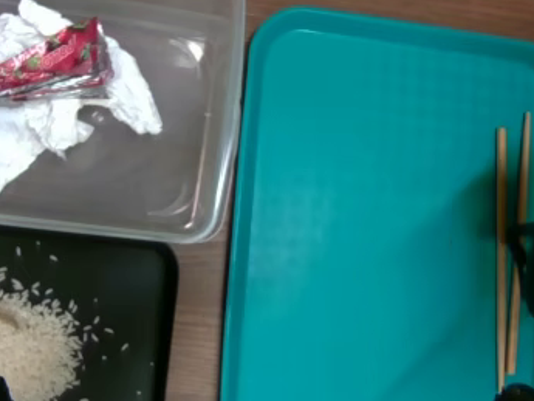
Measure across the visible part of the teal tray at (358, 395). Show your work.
Real size ≈ 24.4 cm
Opposite edges: (230, 248), (494, 272)
Apparent size = √((494 - 230)² + (272 - 248)²) = 265 px
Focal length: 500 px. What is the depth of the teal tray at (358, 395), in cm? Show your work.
Distance from the camera = focal length × real size / apparent size = 500 × 24.4 / 265 = 46.0 cm
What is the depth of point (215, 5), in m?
0.376
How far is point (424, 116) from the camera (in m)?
0.455
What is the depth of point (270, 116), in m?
0.432
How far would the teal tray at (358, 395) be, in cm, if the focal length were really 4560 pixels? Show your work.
Distance from the camera = focal length × real size / apparent size = 4560 × 24.4 / 265 = 419.9 cm
